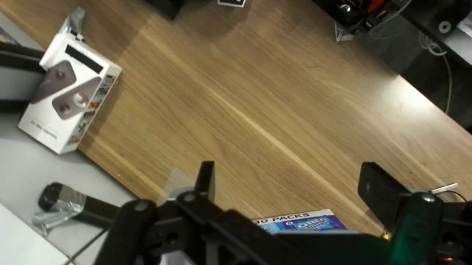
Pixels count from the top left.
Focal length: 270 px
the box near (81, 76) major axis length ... 0.240m
